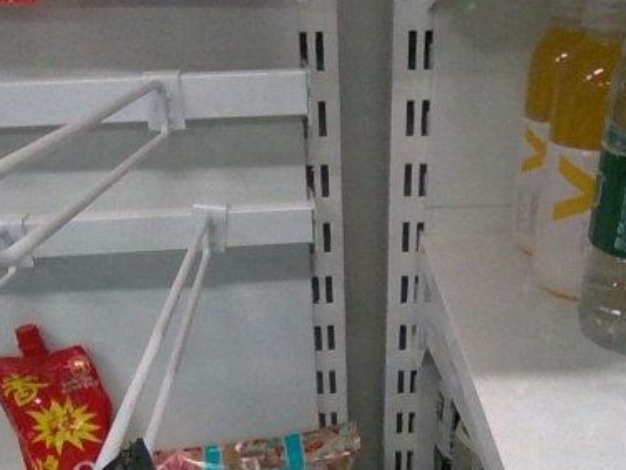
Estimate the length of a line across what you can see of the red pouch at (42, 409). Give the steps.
Actual size ≈ 8.9 cm
Edges: (10, 424), (101, 384)
Apparent size = sqrt((101 - 10)^2 + (424 - 384)^2) = 99 px
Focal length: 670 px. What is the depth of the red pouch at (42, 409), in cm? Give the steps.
Distance from the camera = focal length * actual size / apparent size = 670 * 8.9 / 99 = 60.2 cm
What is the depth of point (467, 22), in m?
0.477
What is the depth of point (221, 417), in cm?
62.8
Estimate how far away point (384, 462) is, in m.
0.683
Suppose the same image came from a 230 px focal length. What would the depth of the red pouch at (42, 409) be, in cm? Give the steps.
Distance from the camera = focal length * actual size / apparent size = 230 * 8.9 / 99 = 20.7 cm
